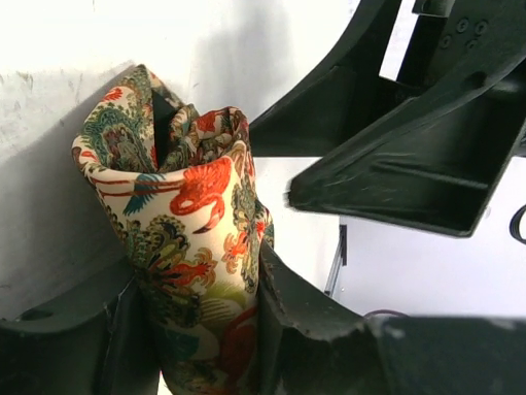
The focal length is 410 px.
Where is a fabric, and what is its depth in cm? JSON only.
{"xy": [170, 177], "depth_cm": 7.7}
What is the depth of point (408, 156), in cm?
16.5
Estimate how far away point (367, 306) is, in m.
0.863
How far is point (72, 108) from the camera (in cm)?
12.1
